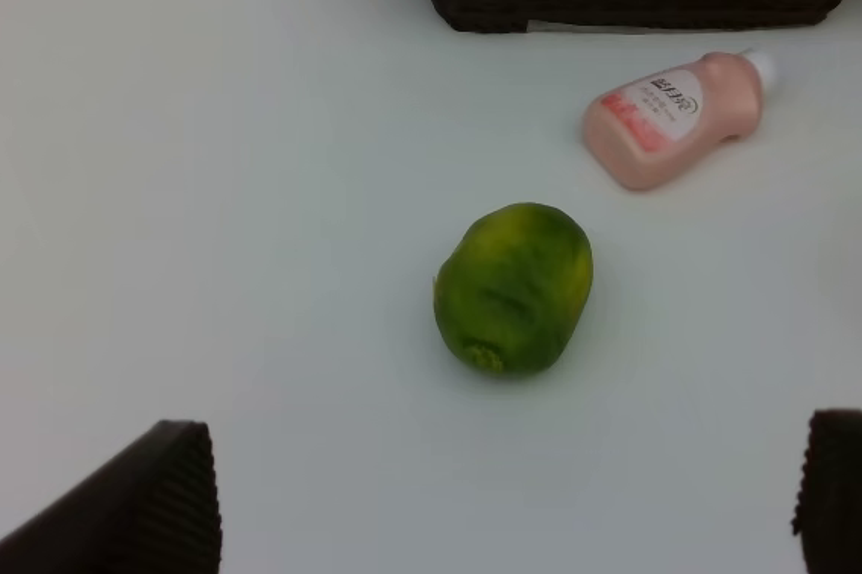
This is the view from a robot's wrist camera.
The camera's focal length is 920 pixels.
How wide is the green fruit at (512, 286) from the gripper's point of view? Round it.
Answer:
About 6 centimeters.
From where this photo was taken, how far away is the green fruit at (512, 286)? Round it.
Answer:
About 36 centimeters.
